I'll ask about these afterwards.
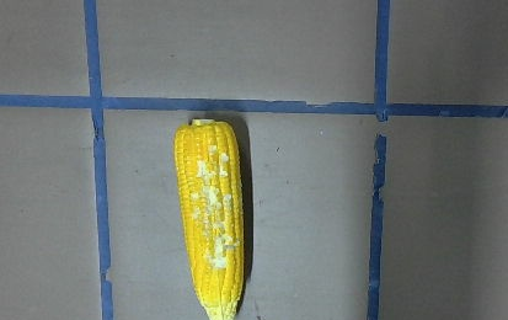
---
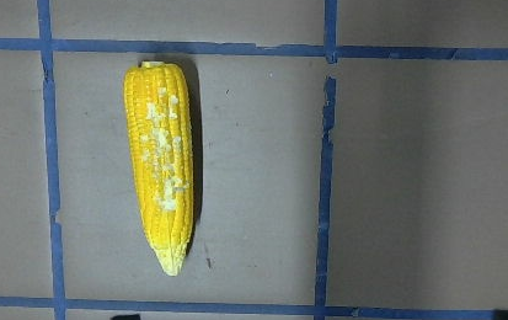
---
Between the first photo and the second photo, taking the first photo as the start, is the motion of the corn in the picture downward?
No.

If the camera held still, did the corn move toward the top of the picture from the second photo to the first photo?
No.

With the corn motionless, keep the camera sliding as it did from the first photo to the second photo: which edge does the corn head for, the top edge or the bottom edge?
The top edge.

